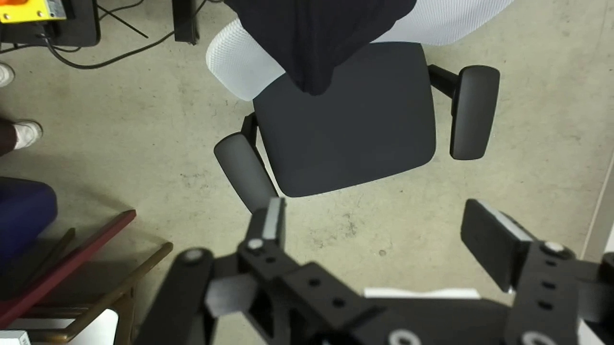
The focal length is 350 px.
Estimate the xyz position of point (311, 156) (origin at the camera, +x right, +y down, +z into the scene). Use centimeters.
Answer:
(1.6, -4.8, 105.1)

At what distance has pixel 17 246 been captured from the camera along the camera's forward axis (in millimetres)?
1336

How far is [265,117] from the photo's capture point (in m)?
1.005

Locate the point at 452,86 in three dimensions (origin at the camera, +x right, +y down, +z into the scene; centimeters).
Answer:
(37.1, -22.1, 89.3)

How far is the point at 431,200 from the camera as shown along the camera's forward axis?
63.23 inches

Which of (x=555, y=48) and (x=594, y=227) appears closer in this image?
(x=555, y=48)

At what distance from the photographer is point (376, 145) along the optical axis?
1046 mm

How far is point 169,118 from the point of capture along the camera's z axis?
55.76 inches

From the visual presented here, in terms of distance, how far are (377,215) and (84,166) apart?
1.288m

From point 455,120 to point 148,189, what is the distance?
125.3 centimetres

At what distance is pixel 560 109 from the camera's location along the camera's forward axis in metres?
1.476

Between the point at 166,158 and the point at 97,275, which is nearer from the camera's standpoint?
the point at 166,158

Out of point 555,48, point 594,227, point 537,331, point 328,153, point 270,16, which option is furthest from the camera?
point 594,227

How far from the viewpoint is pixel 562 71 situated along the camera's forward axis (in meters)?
1.420

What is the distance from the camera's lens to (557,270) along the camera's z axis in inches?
4.03

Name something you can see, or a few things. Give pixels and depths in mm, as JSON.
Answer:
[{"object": "dark seat", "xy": [345, 130], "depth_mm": 1022}]

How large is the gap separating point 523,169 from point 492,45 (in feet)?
1.871

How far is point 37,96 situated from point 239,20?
1.402m
